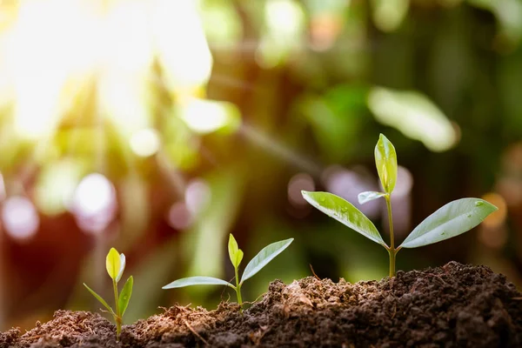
> From the image, estimate how long the plant stem located at x=391, y=237 really is. (Unit: cm) Digits only.
3.7
> From the image, estimate how long the green leaf located at x=449, y=222 really is. (Unit: cm) Digits only.
4.3
> Tell me the width of the small sprout located at x=424, y=231 in the real world. (Unit: cm) Digits only.
7.8
